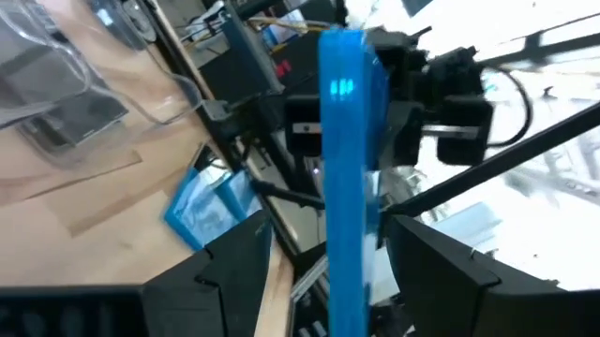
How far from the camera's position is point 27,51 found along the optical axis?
1.082ft

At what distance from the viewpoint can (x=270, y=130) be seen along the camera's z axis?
2.230ft

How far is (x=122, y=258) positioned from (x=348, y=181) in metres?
0.304

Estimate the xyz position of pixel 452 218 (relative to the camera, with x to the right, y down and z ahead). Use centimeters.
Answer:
(174.6, 55.2, 352.1)

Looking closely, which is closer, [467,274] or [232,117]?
[467,274]

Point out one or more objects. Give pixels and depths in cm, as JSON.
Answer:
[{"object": "case", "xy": [347, 168], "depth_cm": 9.3}]

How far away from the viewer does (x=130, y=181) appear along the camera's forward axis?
379 mm

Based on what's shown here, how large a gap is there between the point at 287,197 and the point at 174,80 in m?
0.365

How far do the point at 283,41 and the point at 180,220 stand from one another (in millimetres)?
1035

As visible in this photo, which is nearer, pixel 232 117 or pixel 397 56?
pixel 397 56

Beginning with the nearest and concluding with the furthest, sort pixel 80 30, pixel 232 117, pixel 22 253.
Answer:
pixel 22 253 < pixel 80 30 < pixel 232 117

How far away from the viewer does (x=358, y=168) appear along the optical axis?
92 millimetres

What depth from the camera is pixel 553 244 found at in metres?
3.212

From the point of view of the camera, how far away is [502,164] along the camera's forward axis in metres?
0.613

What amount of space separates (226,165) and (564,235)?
3947mm

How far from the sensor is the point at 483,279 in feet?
0.198

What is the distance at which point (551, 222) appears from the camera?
3242 mm

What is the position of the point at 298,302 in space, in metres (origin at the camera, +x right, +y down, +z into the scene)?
(-0.010, 0.331, 0.762)
